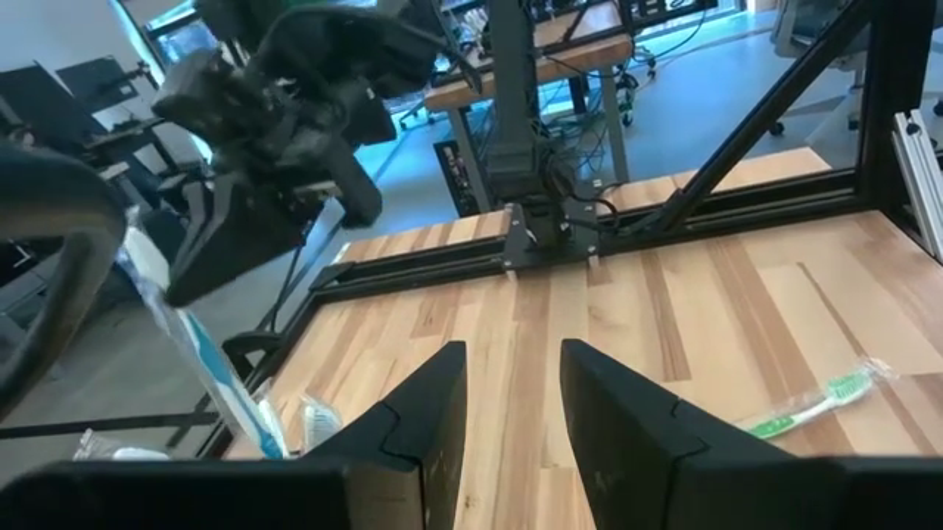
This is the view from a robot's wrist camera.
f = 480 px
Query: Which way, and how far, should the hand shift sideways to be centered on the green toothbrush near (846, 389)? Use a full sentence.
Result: Centering the tool tip on the green toothbrush near (846, 389) calls for a sideways translation of 27.2 cm right.
